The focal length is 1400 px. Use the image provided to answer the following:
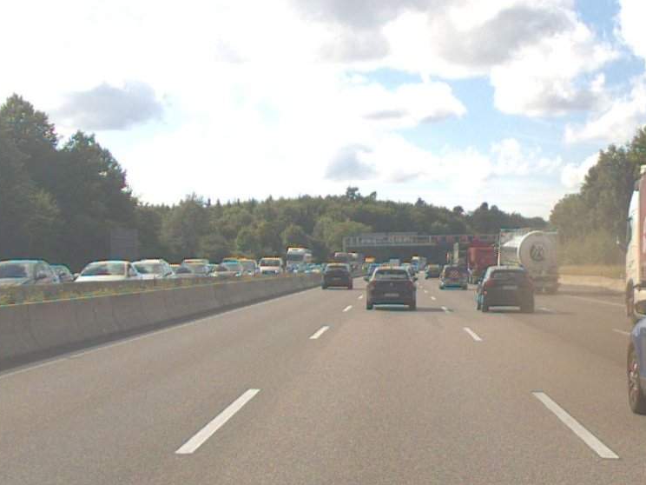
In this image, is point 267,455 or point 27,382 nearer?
point 267,455

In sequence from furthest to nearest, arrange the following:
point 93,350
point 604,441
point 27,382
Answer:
point 93,350 > point 27,382 > point 604,441

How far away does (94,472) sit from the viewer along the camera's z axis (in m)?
10.4

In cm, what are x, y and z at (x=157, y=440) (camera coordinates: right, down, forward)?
(-144, 164, 1234)

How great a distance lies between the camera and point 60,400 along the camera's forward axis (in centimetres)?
1602

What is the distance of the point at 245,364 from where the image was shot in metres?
21.7

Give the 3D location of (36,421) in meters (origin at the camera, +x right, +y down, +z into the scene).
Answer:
(-2.78, 1.66, 13.88)

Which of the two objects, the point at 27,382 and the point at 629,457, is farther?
the point at 27,382

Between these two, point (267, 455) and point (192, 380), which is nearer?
point (267, 455)

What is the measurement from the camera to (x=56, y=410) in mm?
14775

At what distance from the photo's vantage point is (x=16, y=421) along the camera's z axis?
1358cm

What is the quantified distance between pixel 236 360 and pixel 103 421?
8.78 metres

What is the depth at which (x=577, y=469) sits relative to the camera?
1046cm

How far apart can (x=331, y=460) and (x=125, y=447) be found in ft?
6.14

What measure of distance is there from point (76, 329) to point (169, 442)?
1519 centimetres

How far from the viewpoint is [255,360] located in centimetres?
2256

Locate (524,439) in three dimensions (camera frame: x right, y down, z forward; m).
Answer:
(1.79, 1.66, 12.34)

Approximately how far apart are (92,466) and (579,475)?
372cm

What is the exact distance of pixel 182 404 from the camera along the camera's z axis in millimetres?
15402

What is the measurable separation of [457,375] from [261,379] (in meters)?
2.74

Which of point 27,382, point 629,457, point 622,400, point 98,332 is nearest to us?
point 629,457

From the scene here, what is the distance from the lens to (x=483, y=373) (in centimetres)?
1989

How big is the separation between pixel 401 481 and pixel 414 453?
150 centimetres
